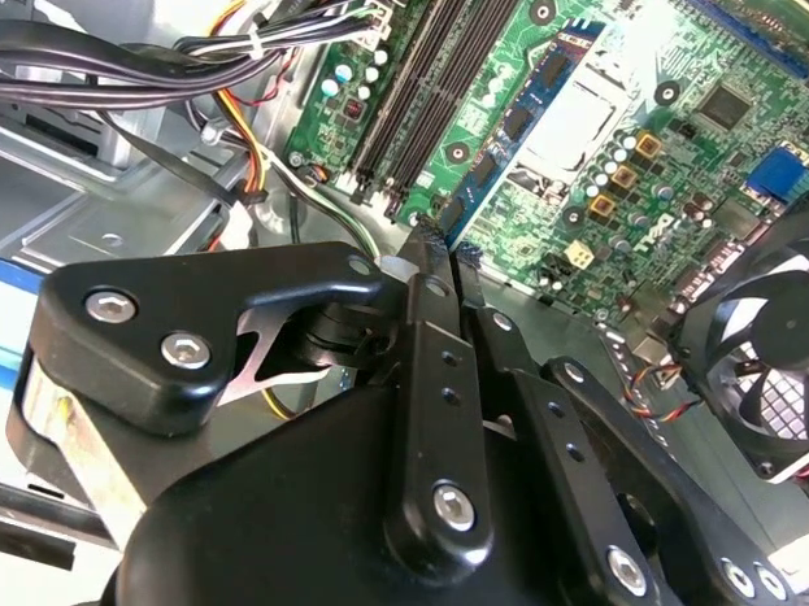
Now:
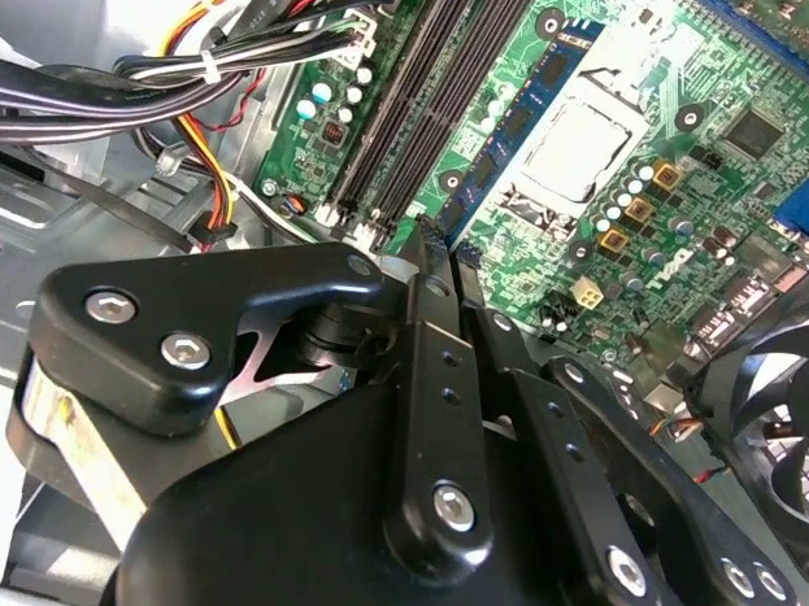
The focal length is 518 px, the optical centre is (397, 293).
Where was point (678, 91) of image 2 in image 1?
[656, 69]
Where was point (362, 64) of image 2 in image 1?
[379, 47]
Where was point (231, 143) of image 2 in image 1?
[263, 118]
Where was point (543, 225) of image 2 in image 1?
[539, 192]
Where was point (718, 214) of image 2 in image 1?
[696, 181]
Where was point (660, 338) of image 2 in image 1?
[647, 297]
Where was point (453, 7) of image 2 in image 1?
out of view
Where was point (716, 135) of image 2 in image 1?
[691, 109]
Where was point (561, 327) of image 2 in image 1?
[557, 286]
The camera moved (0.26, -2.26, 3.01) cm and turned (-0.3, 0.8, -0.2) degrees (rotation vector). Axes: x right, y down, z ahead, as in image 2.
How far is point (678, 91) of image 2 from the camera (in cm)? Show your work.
Match in image 1: (656, 69)
Lens distortion: small
Corrected for the turn = (656, 69) rotated by (0.3, -0.8, 0.2) degrees = (648, 68)
Parallax in x = 648 − 678 = -30 px
Pixels from centre = 648 − 397 = 251 px
Depth = (focal length × move right − pixels from centre × move ahead) / parallax = (518 × 0.26 − 251 × 3.01) / (-30) = (134.68 − 755.51) / (-30) = -620.83 / (-30) = 20.7 cm
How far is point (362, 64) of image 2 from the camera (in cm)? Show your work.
Match in image 1: (379, 47)
Lens distortion: small
Corrected for the turn = (379, 47) rotated by (0.3, -0.8, 0.2) degrees = (373, 43)
Parallax in y = 43 − 64 = -21 px
Pixels from centre = 43 − 293 = -250 px
Depth = (focal length × move down − pixels from centre × move ahead) / parallax = (518 × (-2.26) − (-250) × 3.01) / (-21) = (-1170.68 − (-752.5)) / (-21) = -418.18 / (-21) = 19.9 cm
